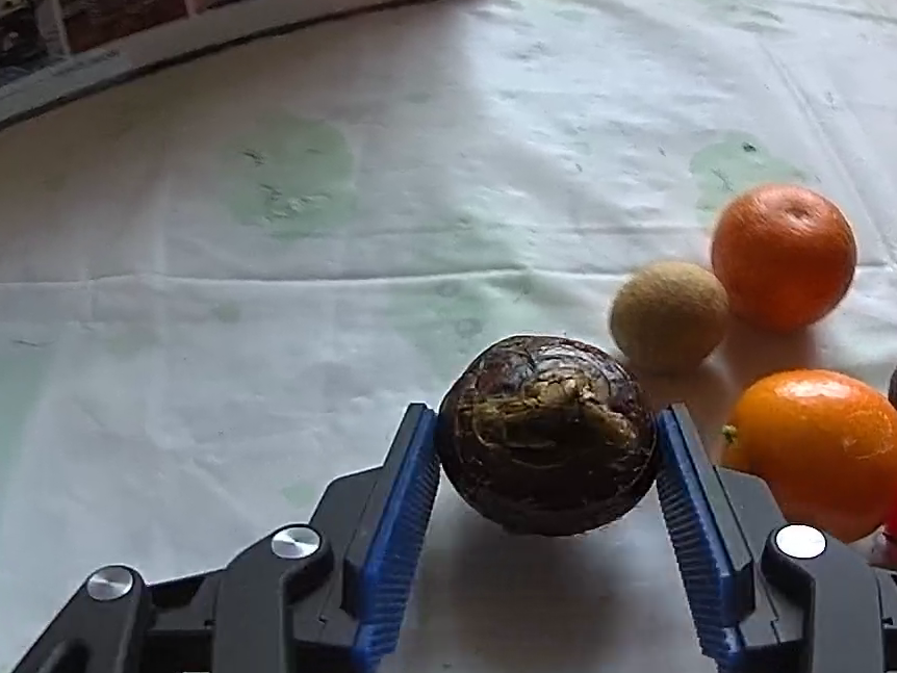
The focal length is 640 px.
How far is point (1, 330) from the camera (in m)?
0.14
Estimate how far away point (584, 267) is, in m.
0.17
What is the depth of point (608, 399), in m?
0.11
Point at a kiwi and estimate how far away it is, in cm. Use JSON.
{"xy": [667, 315], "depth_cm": 14.3}
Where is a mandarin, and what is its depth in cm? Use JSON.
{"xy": [782, 258], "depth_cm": 14.7}
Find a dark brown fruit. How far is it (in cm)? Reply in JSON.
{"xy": [550, 450], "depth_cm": 10.4}
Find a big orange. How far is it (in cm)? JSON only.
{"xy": [823, 450], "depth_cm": 10.9}
